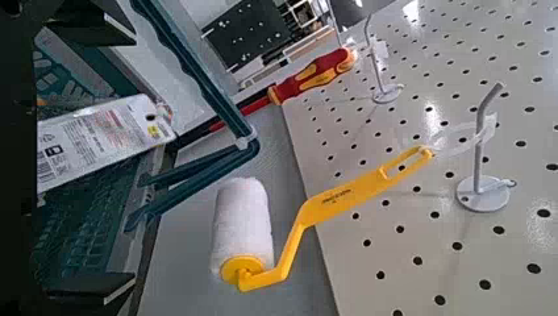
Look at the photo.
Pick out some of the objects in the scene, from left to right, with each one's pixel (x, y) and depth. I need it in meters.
white packaged item: [71, 146]; 0.270 m
green plastic basket: [79, 221]; 0.267 m
yellow paint roller: [242, 240]; 0.177 m
metal pegboard hook: [387, 94]; 0.349 m
white pegboard: [412, 249]; 0.216 m
metal pegboard hook: [479, 191]; 0.214 m

